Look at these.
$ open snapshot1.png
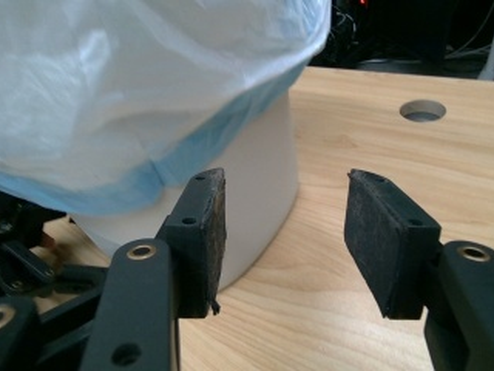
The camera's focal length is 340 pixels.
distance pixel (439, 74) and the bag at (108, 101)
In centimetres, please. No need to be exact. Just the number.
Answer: 180
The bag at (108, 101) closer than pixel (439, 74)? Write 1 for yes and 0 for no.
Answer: 1
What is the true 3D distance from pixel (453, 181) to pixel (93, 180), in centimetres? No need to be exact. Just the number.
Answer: 29
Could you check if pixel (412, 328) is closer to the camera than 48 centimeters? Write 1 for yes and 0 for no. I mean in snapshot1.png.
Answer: 1
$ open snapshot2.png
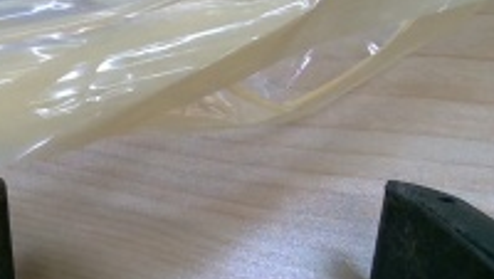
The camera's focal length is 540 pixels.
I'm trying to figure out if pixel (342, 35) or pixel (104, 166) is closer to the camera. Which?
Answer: pixel (104, 166)
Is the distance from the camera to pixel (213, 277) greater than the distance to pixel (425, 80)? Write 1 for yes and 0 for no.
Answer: 0
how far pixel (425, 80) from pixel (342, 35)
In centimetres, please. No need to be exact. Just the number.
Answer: 2
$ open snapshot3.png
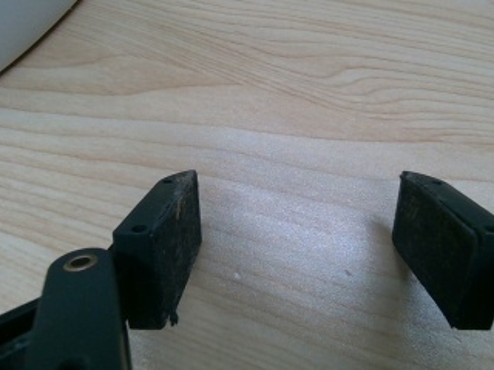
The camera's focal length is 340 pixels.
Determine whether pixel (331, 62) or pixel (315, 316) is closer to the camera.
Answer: pixel (315, 316)
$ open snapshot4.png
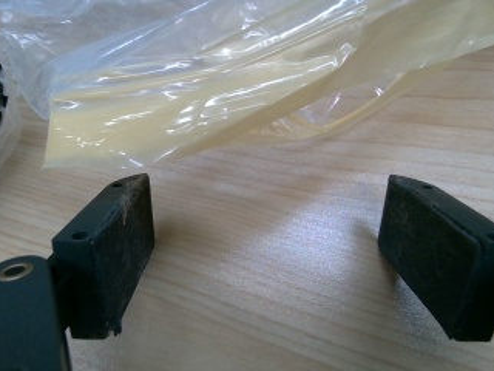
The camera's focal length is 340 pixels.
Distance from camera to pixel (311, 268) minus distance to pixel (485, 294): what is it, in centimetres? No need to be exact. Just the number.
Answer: 4
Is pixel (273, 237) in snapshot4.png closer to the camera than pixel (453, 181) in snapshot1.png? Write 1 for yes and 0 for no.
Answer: 1
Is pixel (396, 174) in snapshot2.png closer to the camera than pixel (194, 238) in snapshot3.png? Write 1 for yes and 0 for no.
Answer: 0
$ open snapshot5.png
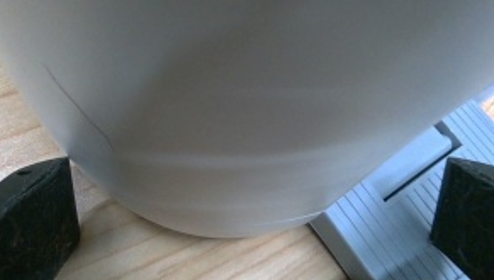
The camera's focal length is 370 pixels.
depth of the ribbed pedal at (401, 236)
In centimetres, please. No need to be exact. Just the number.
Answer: 9
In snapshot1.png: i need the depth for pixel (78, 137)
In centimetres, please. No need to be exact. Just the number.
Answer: 14
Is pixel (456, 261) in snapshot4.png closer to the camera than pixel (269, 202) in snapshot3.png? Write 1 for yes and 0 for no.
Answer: 1
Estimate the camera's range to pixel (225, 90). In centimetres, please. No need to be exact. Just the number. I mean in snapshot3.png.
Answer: 14
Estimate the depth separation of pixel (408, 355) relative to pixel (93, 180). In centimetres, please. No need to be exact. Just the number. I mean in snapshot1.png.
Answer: 4
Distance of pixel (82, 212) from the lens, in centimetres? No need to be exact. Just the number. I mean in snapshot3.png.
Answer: 11
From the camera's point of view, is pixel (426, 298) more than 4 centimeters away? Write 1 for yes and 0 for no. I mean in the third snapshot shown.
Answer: 1
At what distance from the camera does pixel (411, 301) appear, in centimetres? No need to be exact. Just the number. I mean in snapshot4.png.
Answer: 10
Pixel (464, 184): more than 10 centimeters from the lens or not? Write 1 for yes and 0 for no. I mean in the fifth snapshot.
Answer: 0
